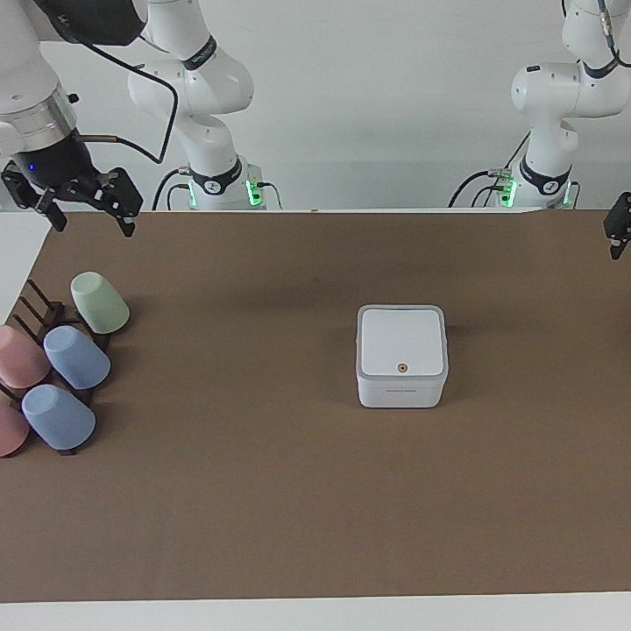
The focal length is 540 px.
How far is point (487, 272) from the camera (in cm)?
114.3
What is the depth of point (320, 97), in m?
1.693
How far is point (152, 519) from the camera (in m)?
0.833
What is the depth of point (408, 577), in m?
0.794
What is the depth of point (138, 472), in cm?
87.6
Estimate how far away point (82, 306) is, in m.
0.962
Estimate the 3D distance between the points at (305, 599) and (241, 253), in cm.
69.7
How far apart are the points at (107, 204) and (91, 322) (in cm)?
39.7
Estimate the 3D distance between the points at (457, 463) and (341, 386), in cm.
24.5
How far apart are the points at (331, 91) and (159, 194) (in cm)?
63.3
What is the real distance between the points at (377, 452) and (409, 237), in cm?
50.6
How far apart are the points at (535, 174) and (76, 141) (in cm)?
101.0
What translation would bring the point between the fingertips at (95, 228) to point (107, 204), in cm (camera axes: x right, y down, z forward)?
4.4, -2.0, -5.6
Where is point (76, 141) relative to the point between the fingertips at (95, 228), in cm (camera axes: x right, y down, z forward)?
4.5, -7.7, -12.2
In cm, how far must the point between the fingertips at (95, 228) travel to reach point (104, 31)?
27.0
